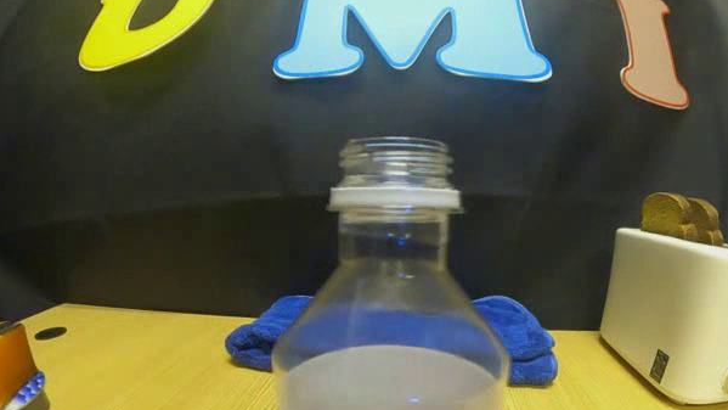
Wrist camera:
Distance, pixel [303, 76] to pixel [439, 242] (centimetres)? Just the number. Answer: 43.0
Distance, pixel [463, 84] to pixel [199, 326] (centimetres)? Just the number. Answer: 47.9
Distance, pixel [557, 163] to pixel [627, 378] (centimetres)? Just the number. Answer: 29.7
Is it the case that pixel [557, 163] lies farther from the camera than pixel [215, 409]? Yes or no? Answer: Yes.
